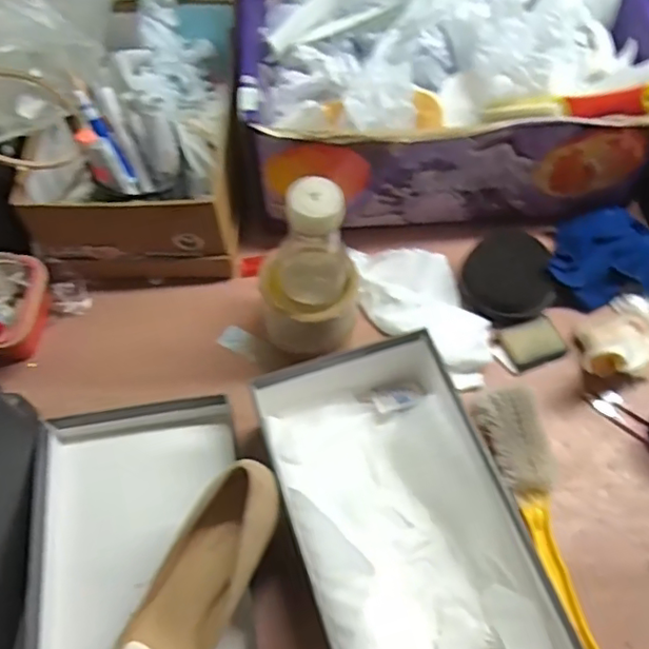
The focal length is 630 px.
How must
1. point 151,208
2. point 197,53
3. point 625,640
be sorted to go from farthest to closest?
point 197,53
point 151,208
point 625,640

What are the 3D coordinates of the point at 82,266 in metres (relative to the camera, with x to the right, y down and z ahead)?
(-0.239, -0.056, 0.625)

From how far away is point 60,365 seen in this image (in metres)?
0.61

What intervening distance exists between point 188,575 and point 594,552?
1.097ft

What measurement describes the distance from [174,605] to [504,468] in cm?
28.6

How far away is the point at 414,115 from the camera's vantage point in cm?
59.9

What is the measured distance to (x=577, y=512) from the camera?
0.52 metres

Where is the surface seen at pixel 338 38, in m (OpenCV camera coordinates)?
(0.015, -0.301, 0.686)

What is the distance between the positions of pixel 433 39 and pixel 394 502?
470mm

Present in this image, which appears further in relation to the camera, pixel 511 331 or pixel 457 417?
pixel 511 331

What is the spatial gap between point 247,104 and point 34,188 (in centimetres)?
22.0

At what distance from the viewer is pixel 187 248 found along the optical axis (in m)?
0.61

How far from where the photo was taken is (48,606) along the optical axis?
474 mm

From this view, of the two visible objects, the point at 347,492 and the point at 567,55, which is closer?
the point at 347,492

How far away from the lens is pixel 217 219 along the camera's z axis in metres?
0.59

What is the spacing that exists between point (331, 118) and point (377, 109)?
0.06 m

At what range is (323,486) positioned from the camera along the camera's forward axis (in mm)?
516

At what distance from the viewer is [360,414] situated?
0.56 meters

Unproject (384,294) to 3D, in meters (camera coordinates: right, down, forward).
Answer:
(0.058, -0.028, 0.617)

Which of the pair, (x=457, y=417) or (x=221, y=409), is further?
(x=221, y=409)

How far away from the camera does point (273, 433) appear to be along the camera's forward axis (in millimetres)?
485

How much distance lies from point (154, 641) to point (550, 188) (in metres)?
0.55

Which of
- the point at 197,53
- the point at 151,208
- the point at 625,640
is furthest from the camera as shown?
the point at 197,53
